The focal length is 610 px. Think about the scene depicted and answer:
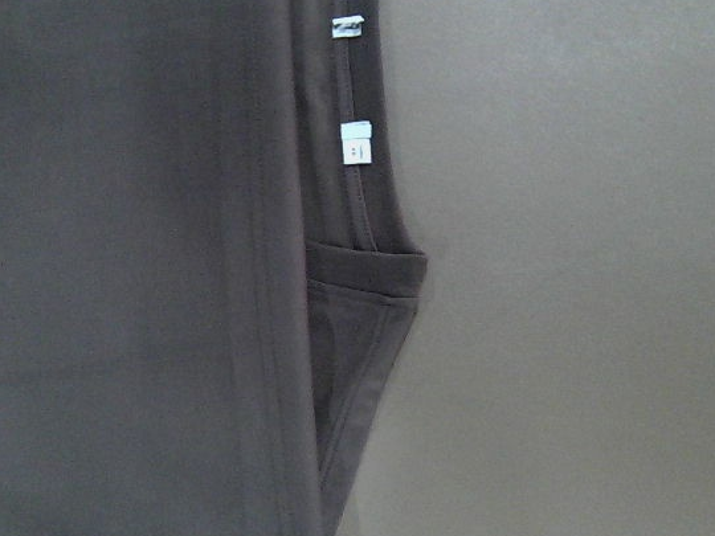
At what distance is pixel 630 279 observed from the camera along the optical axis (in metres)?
0.248

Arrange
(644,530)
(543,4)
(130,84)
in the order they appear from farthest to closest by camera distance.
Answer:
(130,84), (543,4), (644,530)

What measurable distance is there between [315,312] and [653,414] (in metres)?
0.141

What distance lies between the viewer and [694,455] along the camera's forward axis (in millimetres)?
238

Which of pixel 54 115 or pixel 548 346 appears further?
pixel 54 115

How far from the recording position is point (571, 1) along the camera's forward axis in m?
0.263

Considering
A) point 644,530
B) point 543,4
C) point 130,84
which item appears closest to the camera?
point 644,530

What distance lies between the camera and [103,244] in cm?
28.9

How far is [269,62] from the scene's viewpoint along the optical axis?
27.9 cm

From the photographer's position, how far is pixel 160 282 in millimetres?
282

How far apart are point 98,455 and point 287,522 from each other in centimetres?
9.5

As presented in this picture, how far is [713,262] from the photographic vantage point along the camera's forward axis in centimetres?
24.4

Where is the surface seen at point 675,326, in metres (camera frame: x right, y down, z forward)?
(0.125, 0.023, 0.244)

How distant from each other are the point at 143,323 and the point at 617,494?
214 millimetres

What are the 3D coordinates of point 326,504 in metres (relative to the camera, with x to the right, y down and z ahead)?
(-0.013, 0.101, 0.259)

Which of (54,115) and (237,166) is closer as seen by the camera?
(237,166)

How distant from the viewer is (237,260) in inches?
10.82

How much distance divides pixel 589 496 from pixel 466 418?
5.5cm

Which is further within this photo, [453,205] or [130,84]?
[130,84]

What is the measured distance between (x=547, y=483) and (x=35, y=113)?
0.294m

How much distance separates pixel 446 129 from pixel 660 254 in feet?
0.329

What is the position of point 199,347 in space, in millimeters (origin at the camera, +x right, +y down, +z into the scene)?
(-72, 36, 275)

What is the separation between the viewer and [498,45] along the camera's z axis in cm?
26.7
